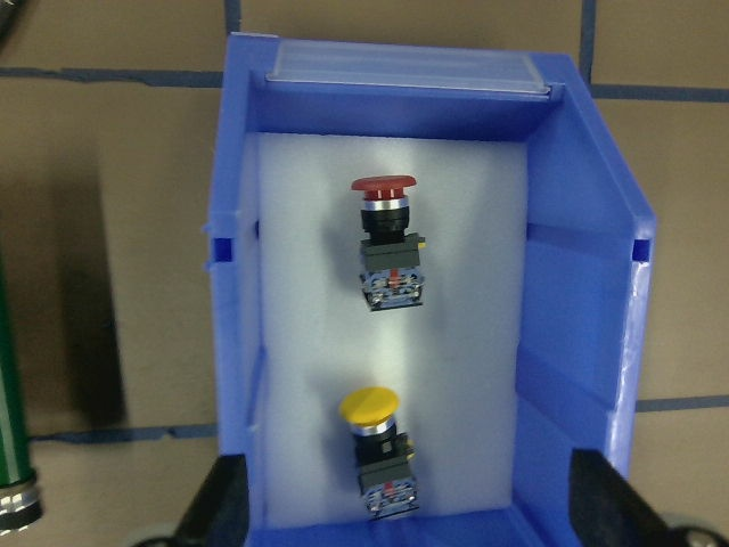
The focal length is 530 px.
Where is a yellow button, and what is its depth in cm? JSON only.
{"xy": [366, 407], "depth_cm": 33.3}
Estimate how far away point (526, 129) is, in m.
0.33
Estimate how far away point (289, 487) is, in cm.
35.5
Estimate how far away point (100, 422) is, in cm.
36.6
